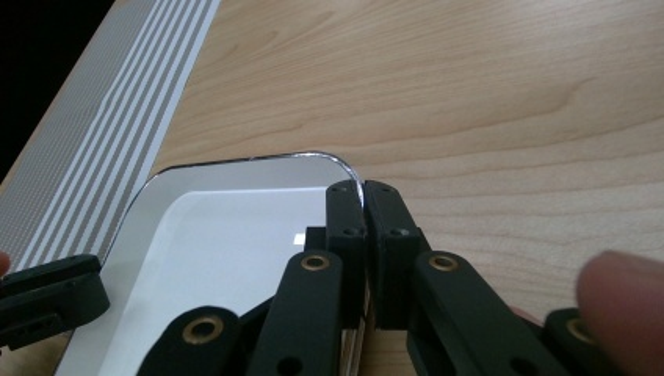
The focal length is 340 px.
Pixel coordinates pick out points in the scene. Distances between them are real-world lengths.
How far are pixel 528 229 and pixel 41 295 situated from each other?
20.8 cm

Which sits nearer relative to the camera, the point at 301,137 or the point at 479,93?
the point at 479,93

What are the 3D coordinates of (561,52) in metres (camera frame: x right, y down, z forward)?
(0.097, -0.057, 0.142)

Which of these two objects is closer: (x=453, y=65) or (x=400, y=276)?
(x=400, y=276)

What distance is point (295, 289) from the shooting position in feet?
0.21

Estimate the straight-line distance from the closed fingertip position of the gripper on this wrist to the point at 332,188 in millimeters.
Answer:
12

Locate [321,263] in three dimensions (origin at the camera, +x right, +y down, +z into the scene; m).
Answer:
(-0.002, 0.016, 0.073)

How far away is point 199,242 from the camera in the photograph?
183mm

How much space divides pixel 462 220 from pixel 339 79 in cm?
11.4

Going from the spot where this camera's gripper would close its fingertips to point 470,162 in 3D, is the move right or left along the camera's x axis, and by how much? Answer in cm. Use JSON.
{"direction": "right", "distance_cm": 4.9}

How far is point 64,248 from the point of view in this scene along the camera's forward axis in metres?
0.28

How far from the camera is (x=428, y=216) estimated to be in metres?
0.14

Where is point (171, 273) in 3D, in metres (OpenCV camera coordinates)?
(-0.085, 0.046, 0.181)

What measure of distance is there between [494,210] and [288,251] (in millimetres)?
87

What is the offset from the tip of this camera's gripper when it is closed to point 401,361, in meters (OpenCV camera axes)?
(0.016, 0.055, 0.008)

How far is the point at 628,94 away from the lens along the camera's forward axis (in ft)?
0.40

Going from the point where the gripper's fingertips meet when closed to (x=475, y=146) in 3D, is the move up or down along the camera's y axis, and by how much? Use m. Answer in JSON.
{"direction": "up", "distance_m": 0.024}

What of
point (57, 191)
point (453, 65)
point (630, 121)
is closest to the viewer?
point (630, 121)

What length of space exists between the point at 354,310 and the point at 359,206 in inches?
1.06

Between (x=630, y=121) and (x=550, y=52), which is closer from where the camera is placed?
(x=630, y=121)

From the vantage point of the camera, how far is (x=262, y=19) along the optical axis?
281 mm

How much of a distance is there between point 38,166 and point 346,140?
407mm

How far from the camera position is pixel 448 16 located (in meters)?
0.18

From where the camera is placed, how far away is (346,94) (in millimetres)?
193

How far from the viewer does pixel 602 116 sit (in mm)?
124

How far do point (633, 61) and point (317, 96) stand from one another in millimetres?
145

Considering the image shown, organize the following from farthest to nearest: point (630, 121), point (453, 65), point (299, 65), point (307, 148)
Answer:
1. point (299, 65)
2. point (307, 148)
3. point (453, 65)
4. point (630, 121)
